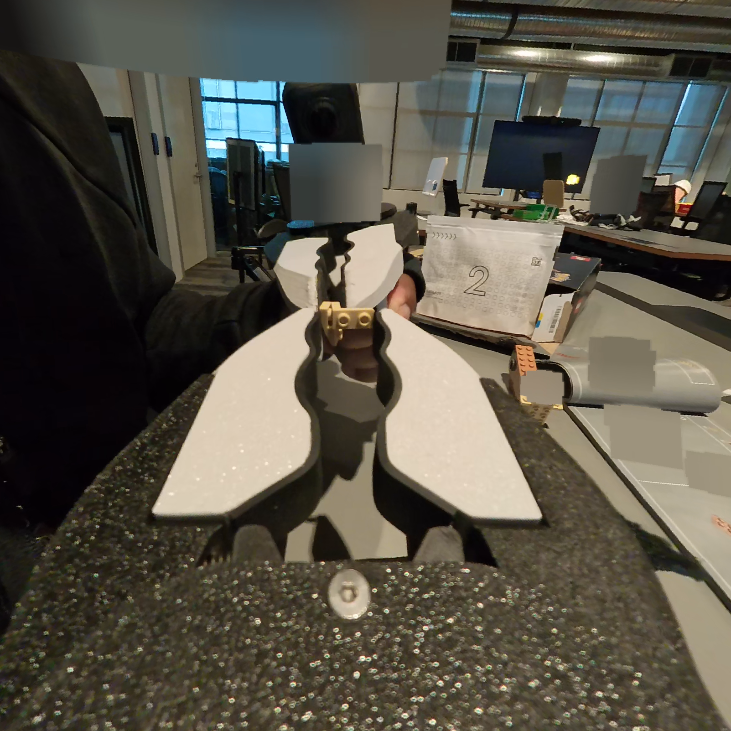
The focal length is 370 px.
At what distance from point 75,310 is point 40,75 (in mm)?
143

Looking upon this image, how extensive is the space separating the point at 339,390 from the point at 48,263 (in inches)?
9.31

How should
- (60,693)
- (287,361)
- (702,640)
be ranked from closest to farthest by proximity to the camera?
(60,693) → (287,361) → (702,640)

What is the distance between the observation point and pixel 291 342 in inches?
4.14

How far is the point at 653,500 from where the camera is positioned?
0.258 meters

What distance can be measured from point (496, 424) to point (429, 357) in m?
0.027

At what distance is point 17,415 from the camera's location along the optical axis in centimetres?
18.6

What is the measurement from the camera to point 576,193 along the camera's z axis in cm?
486.3

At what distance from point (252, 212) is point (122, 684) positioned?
6.559 feet

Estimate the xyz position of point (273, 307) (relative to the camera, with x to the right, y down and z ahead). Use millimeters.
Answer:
(-83, -54, 323)

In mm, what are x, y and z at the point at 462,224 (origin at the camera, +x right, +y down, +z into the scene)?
(131, -194, 493)

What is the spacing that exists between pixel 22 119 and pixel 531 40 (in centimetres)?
631.1

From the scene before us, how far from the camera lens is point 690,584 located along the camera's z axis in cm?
21.2

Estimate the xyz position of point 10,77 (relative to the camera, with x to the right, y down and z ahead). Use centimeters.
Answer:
(-19.1, -15.5, 17.8)

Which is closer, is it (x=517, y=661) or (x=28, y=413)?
(x=517, y=661)

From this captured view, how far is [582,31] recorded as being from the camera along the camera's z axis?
4.316 metres

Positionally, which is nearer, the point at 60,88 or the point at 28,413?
the point at 28,413

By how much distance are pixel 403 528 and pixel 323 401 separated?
26.3cm

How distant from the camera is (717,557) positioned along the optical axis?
224 mm

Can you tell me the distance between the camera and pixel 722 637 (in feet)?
0.622

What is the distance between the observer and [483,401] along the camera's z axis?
8.9 centimetres

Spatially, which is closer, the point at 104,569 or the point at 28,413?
the point at 104,569

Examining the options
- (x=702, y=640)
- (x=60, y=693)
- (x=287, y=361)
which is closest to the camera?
(x=60, y=693)
